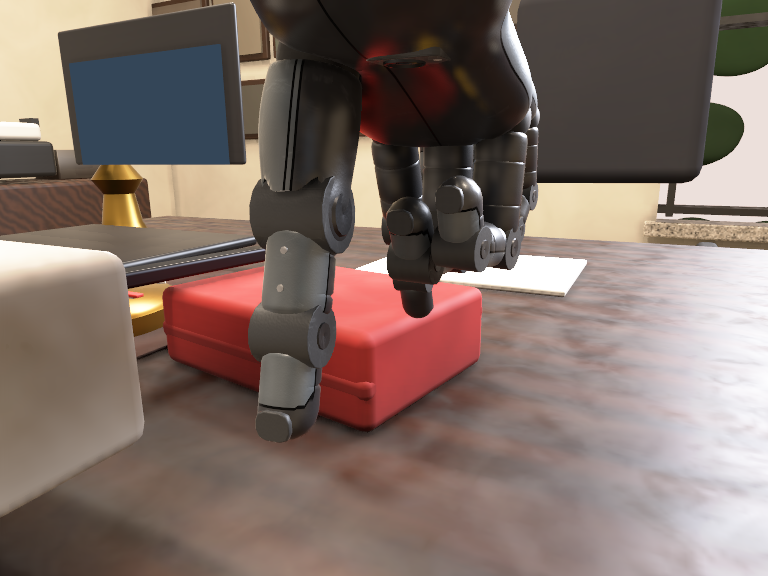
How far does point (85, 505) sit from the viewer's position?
0.803 ft

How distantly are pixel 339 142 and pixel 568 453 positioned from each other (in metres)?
0.216

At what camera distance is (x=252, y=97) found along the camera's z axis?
337.0 centimetres

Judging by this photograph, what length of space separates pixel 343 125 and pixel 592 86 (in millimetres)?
1500

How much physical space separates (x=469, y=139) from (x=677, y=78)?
1451mm

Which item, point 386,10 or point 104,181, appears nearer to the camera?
point 386,10

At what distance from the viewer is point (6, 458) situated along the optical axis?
6.67 inches

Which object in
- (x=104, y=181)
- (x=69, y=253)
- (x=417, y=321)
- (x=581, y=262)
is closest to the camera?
(x=69, y=253)

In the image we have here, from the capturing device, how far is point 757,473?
0.264 meters

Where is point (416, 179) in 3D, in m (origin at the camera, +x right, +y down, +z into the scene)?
(0.013, -0.044, 0.219)

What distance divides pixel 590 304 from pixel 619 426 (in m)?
0.272

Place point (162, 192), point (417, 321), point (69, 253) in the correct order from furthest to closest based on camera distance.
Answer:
point (162, 192) → point (417, 321) → point (69, 253)

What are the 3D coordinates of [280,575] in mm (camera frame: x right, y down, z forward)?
(-39, 108, 203)

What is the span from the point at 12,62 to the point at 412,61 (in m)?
3.565

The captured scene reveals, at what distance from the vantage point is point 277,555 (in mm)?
213

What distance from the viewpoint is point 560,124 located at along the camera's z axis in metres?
1.499

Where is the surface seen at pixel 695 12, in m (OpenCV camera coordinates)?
(0.761, -0.673, 1.314)

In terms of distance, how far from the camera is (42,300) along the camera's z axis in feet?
0.573

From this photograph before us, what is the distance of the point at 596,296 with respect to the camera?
59.4cm

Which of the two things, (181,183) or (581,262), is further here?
(181,183)

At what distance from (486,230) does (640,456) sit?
181 millimetres

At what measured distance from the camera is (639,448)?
11.33 inches

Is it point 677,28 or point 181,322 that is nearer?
point 181,322
